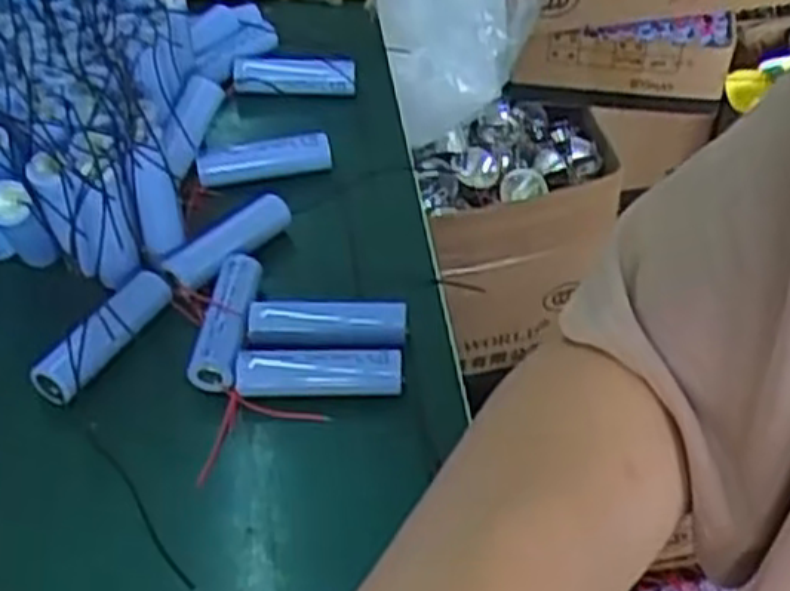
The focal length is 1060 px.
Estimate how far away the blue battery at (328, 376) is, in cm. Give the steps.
Opposite edges: (235, 374), (401, 373)
Real size ≈ 6.8 cm
Size in the image = √((401 - 235)² + (374 - 373)²) = 166 px
Distance = focal length · real size / size in the image = 1060 · 6.8 / 166 = 43.4 cm
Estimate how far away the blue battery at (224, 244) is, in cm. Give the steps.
Opposite edges: (174, 278), (285, 203)
Real size ≈ 6.0 cm
Size in the image = √((285 - 174)² + (278 - 203)²) = 134 px
Distance = focal length · real size / size in the image = 1060 · 6.0 / 134 = 47.5 cm
